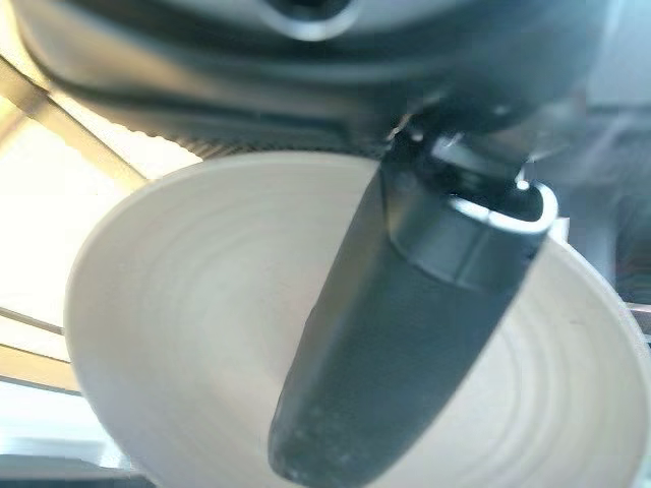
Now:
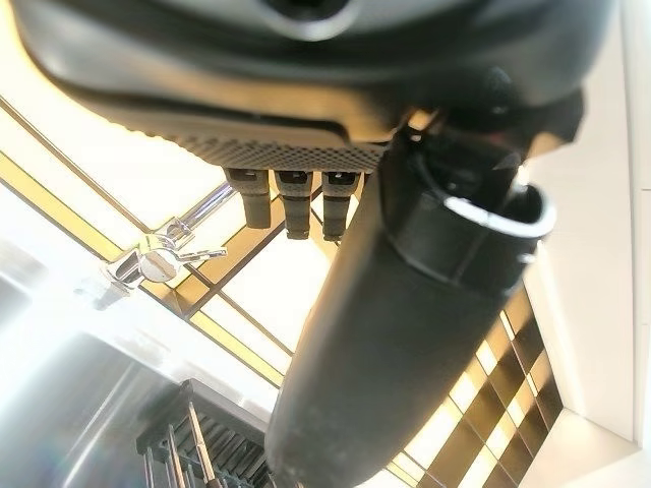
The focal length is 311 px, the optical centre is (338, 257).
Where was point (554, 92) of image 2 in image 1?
on the gripper
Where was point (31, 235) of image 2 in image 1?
out of view
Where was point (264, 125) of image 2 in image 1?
on the gripper
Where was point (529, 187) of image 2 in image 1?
on the gripper
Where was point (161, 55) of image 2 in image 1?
on the gripper
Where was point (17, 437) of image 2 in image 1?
out of view
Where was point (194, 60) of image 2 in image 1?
on the gripper
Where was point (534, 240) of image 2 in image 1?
on the gripper
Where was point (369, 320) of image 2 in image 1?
on the gripper
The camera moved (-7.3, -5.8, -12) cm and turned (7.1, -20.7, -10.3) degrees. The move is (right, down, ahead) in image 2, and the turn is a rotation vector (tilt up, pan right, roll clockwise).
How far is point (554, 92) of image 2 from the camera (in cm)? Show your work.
In image 1: it moves with the camera, so can't triangulate
Depth by eye ≈ 5.2 cm
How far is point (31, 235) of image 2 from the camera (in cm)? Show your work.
In image 1: out of view, so can't triangulate
Depth by eye ≈ 31.2 cm
